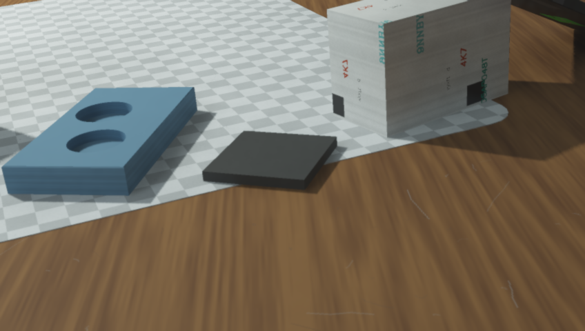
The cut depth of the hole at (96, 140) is 0.5 cm.
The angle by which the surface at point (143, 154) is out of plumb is 0°.
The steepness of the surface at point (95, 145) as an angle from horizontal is 0°.
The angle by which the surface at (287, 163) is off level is 0°.
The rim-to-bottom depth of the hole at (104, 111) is 0.6 cm.
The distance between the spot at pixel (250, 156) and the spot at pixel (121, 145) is 5.7 cm.
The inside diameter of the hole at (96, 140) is 2.7 cm.
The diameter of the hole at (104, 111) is 2.8 cm.
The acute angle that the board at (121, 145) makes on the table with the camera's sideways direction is 79°.
